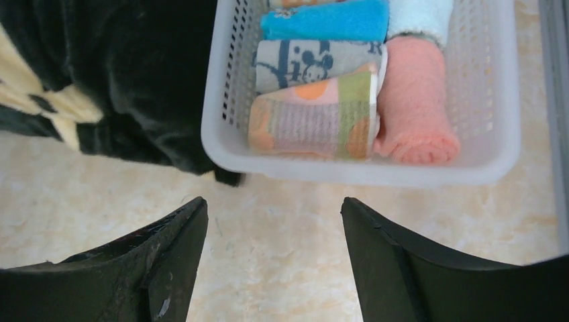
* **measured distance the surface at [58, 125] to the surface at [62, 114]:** 2.6 cm
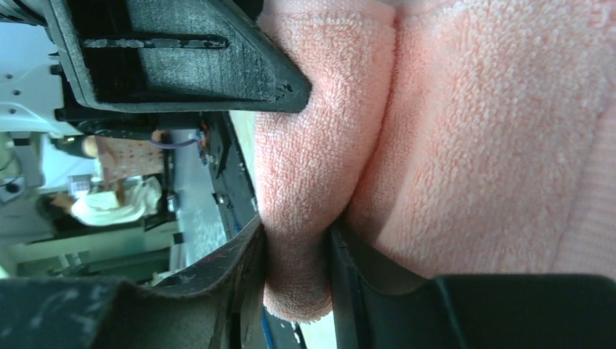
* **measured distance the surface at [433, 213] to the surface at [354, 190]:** 3.6 cm
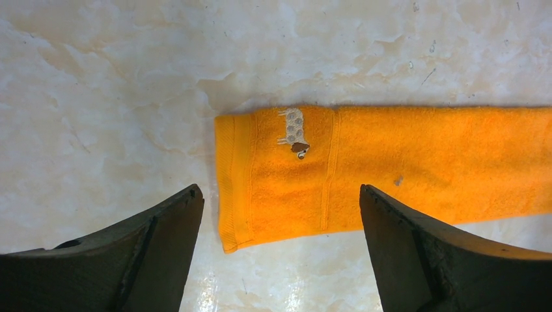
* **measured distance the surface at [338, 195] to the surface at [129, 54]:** 20.7 cm
